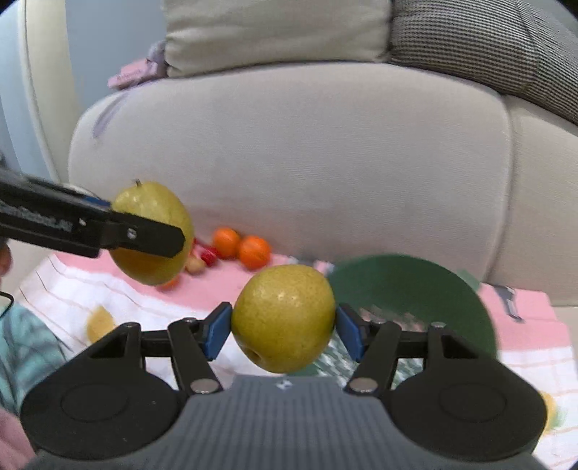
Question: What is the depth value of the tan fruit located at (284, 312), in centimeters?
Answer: Around 11.6cm

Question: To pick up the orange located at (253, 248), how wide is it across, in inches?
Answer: Around 1.7in

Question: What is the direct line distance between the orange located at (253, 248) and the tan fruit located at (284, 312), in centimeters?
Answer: Around 25.5cm

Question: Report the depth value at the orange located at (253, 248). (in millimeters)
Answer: Around 366mm

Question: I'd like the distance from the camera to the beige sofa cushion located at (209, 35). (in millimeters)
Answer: Around 349mm

